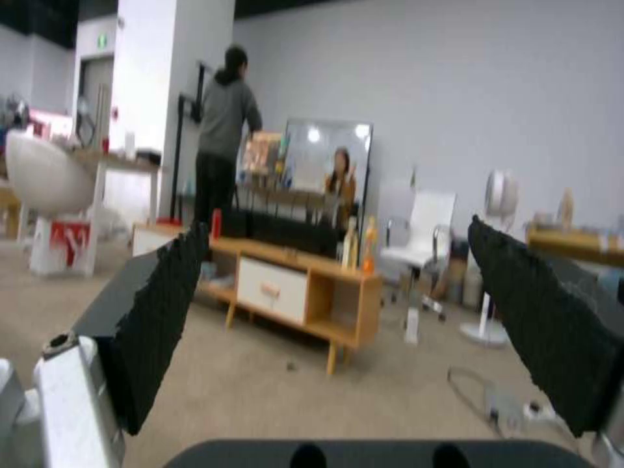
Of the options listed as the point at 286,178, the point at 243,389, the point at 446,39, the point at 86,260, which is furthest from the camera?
the point at 446,39

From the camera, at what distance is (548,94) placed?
3592mm

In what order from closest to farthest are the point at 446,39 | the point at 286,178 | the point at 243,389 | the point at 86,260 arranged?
the point at 243,389
the point at 86,260
the point at 286,178
the point at 446,39

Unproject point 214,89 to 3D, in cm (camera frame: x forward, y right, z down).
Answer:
(272.9, -85.8, -90.7)

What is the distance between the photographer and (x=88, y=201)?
2.653 meters

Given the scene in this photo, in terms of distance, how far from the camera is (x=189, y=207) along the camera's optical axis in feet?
13.634

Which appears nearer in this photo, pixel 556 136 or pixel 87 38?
pixel 556 136

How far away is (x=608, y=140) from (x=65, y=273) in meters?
5.096

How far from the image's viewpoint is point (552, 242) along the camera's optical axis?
286.2 centimetres

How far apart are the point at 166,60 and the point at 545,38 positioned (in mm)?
4463

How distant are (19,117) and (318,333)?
2142 millimetres

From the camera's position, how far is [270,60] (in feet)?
17.675

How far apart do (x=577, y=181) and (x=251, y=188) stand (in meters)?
3.516

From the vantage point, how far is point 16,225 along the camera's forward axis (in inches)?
121.04

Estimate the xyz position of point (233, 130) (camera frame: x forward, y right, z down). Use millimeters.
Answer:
(2748, -700, -643)

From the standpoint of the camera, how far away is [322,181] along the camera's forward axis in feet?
9.706

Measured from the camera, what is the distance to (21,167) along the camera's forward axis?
2.274m

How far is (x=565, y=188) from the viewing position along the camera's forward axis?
11.385ft

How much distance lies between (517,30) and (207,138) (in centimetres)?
368.9

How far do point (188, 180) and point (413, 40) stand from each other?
3341 millimetres

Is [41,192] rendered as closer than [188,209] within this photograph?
Yes

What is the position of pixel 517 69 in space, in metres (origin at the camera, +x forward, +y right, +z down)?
(3.745, 2.402, -1.413)
